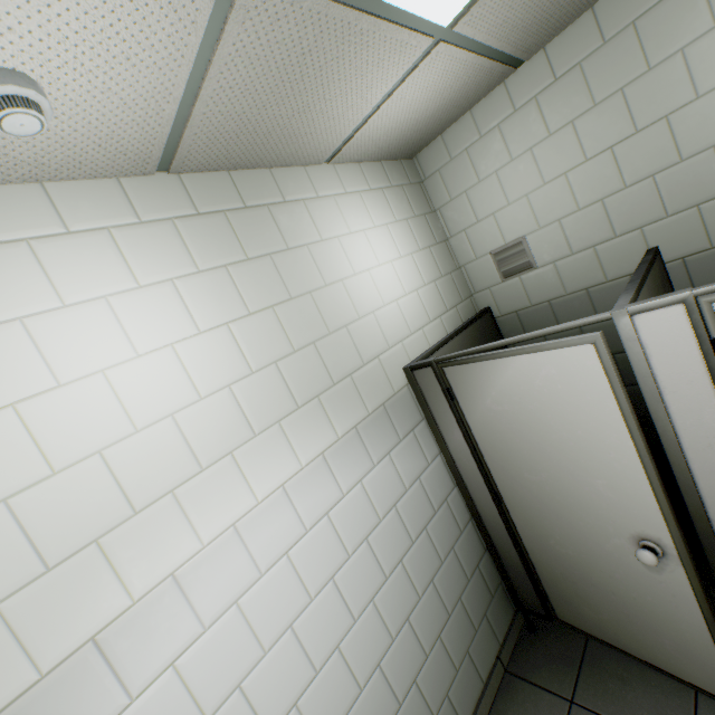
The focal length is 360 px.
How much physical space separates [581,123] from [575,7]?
0.54 meters

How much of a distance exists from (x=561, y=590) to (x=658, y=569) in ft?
2.25

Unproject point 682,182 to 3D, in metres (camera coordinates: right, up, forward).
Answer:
(1.76, 0.95, 1.94)

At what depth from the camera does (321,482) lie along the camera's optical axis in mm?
1717

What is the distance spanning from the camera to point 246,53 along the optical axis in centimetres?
115

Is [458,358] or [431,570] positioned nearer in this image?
[458,358]

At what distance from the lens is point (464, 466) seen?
85.3 inches

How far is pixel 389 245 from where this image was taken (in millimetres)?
2430

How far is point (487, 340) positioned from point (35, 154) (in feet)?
8.77

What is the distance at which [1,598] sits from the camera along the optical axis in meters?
1.00

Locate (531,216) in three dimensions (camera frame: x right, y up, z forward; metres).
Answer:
(1.20, 0.98, 2.47)

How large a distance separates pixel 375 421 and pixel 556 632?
6.08 ft

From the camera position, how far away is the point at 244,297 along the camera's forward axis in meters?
1.67

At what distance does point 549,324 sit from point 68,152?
9.39ft

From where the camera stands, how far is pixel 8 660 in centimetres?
99

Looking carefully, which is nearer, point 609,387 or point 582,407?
point 609,387

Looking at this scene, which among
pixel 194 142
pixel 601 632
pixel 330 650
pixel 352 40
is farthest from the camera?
pixel 601 632

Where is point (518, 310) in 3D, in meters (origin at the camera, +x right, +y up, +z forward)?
(1.26, 0.37, 2.79)

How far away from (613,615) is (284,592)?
1.67 meters

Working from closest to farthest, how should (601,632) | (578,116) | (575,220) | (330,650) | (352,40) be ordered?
1. (352,40)
2. (330,650)
3. (601,632)
4. (578,116)
5. (575,220)

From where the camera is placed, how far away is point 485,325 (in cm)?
281

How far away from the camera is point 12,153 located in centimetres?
110

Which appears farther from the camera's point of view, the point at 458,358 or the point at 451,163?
the point at 451,163
